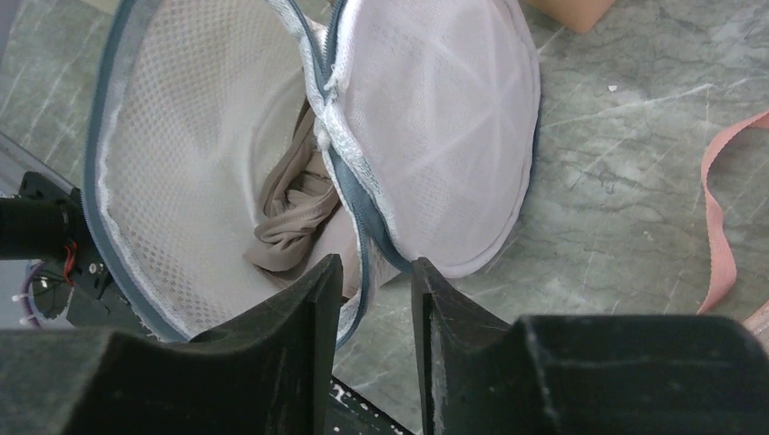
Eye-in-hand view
- How far the fingers are from the bag seen at <414, 74>? Use cm. No need to be exact.
= 7
- How far the fingers are from the pink strap seen at <722, 258>? Use cm. No need to be exact.
= 16
